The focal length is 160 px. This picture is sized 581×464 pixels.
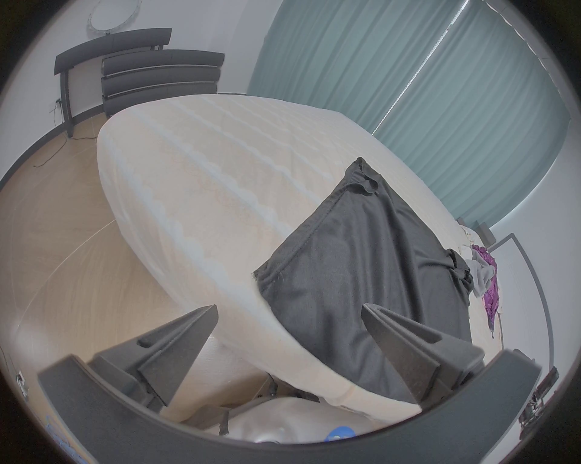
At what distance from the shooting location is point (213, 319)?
0.289ft

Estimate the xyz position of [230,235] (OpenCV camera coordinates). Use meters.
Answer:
(-0.053, 0.003, 0.136)

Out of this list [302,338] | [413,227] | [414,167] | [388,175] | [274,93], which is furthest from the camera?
[274,93]

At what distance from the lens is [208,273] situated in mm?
118

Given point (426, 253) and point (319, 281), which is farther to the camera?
point (426, 253)

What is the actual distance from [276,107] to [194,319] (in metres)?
0.58

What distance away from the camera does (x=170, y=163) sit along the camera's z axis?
14.8 centimetres

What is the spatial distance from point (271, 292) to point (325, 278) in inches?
2.07

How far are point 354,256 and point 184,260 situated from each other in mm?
172

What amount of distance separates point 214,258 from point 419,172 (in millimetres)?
1830

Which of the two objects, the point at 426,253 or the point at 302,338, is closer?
the point at 302,338

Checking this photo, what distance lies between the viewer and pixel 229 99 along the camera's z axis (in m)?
0.32

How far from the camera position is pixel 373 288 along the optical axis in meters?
0.15

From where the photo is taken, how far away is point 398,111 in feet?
3.33

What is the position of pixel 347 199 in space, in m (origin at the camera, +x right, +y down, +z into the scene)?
(0.089, -0.051, 0.234)

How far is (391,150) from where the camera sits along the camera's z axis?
1259 millimetres

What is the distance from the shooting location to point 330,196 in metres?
0.22

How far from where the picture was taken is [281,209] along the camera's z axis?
0.17 meters

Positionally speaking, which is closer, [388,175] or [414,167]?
[388,175]

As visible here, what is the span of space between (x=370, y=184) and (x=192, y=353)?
37.8 centimetres

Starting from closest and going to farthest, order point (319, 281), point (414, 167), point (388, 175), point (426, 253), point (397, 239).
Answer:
1. point (319, 281)
2. point (397, 239)
3. point (426, 253)
4. point (388, 175)
5. point (414, 167)

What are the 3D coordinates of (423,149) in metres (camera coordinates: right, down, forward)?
(1.243, -0.772, 1.078)

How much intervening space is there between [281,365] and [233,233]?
127 mm
